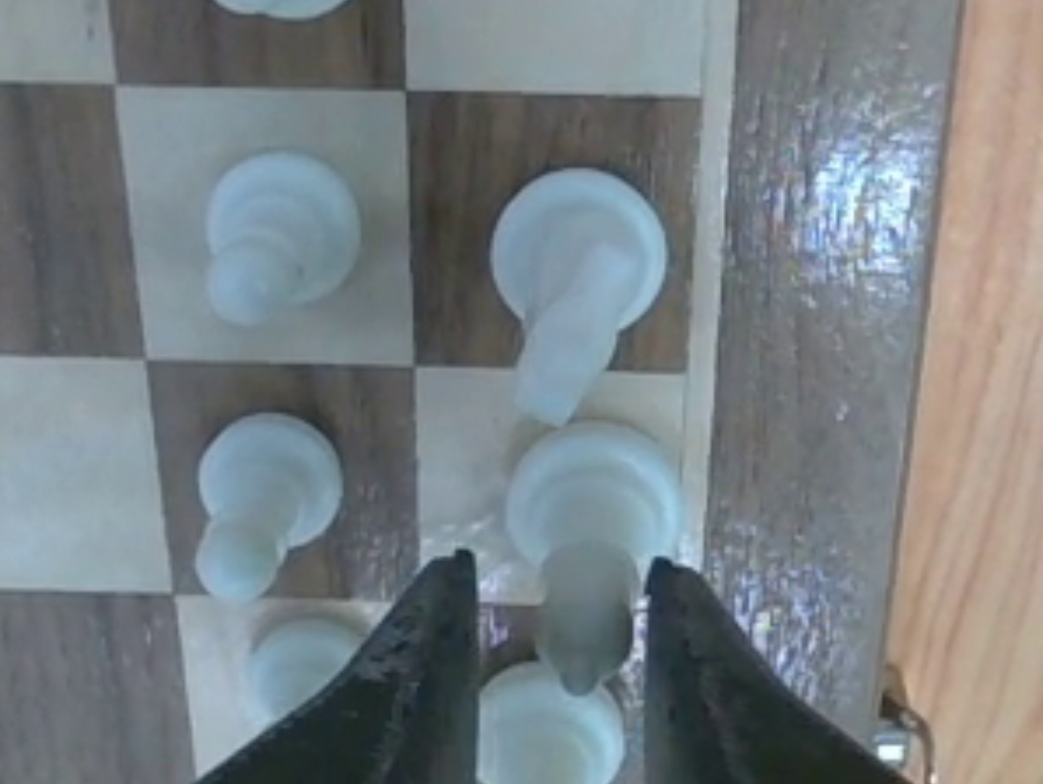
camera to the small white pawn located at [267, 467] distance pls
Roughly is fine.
That's 17 cm.

